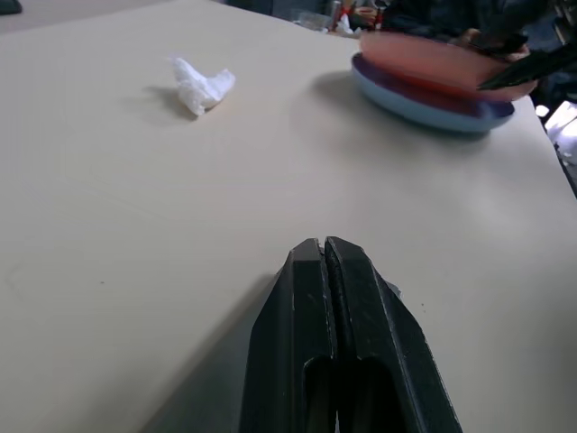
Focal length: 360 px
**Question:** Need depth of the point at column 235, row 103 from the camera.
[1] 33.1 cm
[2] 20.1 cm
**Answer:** 1

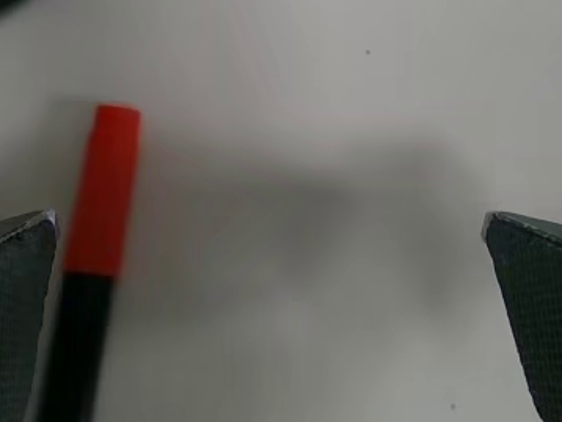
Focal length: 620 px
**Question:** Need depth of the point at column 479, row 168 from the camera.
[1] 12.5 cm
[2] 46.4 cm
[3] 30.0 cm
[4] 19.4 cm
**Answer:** 1

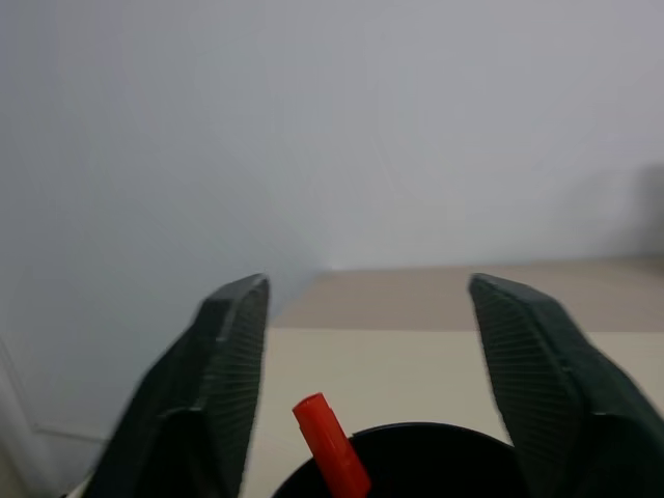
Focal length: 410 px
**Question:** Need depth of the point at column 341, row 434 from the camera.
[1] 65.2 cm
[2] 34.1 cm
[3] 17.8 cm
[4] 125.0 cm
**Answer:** 3

